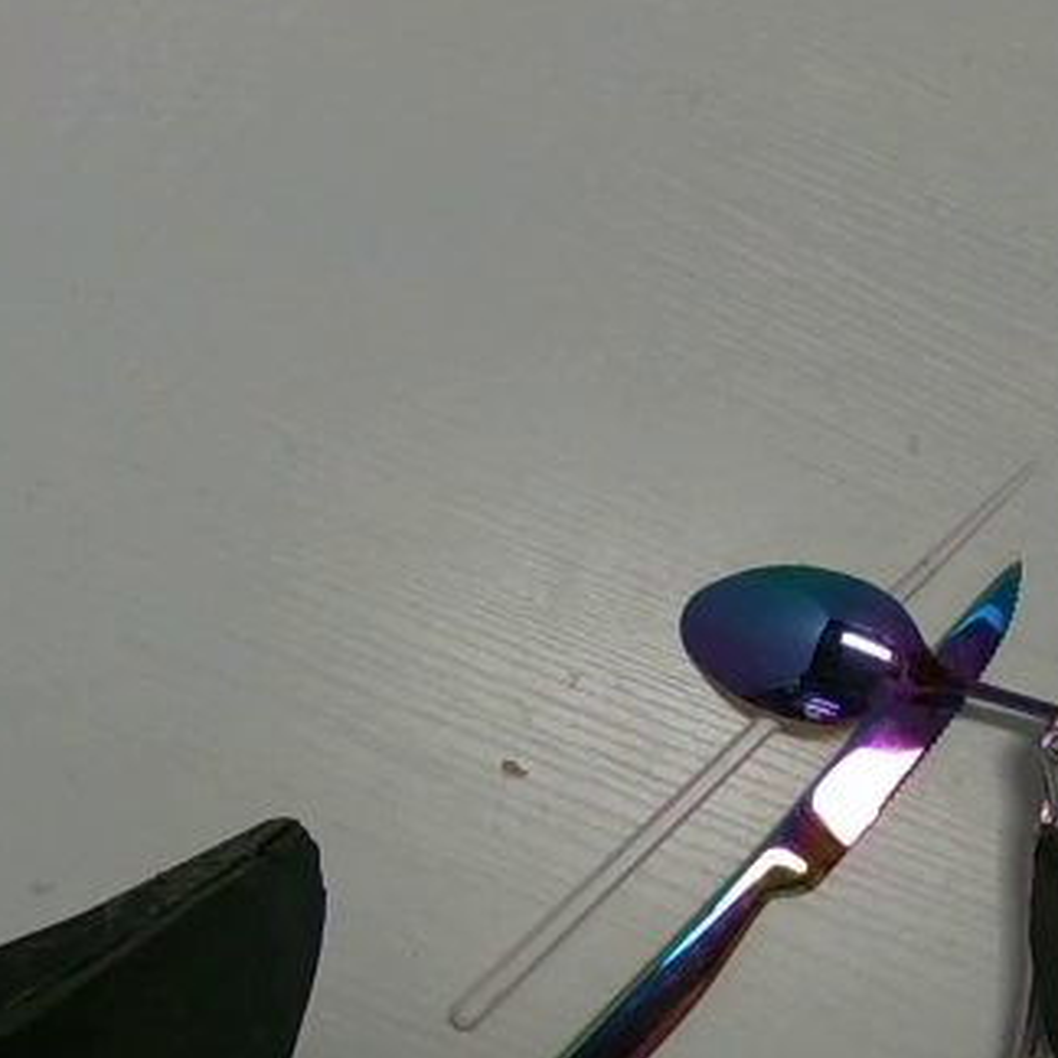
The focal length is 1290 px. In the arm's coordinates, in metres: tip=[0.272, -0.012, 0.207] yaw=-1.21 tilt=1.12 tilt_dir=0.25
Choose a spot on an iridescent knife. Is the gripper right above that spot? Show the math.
Iridescent knife: at (883, 752)
Spot straight below the gripper: (529, 929)
Error right in the image ≈ 0.097 m
Error up in the image ≈ 0.050 m
Image right, in the arm's axes = (cos(yaw), sin(yaw)) = (cos(-1.21), sin(-1.21)) = (0.353, -0.936)
Image up, in the arm's axes = (-sin(yaw), cos(yaw)) = (0.936, 0.353)
Move = error right * image right + error up * image up = 0.097 * (0.353, -0.936) + 0.050 * (0.936, 0.353) = (0.081, -0.073) m
Target = tip + move = (0.272, -0.012) + (0.081, -0.073) = (0.353, -0.085) m
Length of the move = sqrt(0.081^2 + (-0.073)^2) = 0.109 m
Lined up (within 0.02 m)? 0.109 >= 0.02, so no
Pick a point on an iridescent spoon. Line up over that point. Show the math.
Iridescent spoon: at (801, 644)
Spot straight below the gripper: (529, 929)
Error right in the image ≈ 0.070 m
Error up in the image ≈ 0.077 m
Image right, in the arm's axes = (cos(yaw), sin(yaw)) = (cos(-1.21), sin(-1.21)) = (0.353, -0.936)
Image up, in the arm's axes = (-sin(yaw), cos(yaw)) = (0.936, 0.353)
Move = error right * image right + error up * image up = 0.070 * (0.353, -0.936) + 0.077 * (0.936, 0.353) = (0.097, -0.038) m
Target = tip + move = (0.272, -0.012) + (0.097, -0.038) = (0.369, -0.050) m
Length of the move = sqrt(0.097^2 + (-0.038)^2) = 0.104 m
Lined up already (within 0.02 m)? 0.104 >= 0.02, so no
